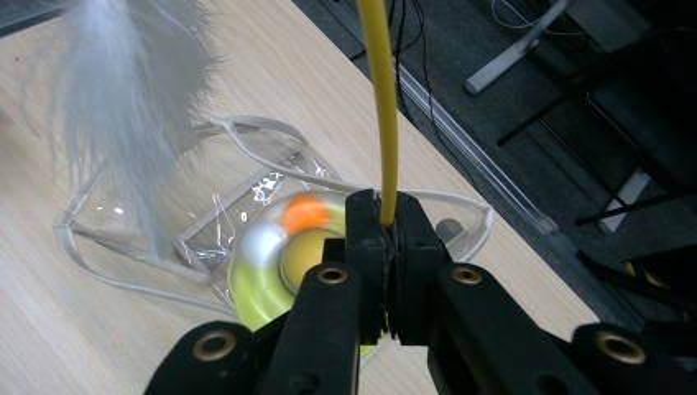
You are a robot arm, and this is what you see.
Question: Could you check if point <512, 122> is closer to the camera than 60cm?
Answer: No.

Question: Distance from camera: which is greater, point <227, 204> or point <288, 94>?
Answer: Point <288, 94>.

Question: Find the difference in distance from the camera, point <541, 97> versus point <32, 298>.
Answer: 114cm.

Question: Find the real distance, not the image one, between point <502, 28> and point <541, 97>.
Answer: 37cm.

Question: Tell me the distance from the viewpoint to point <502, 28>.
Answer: 158cm.

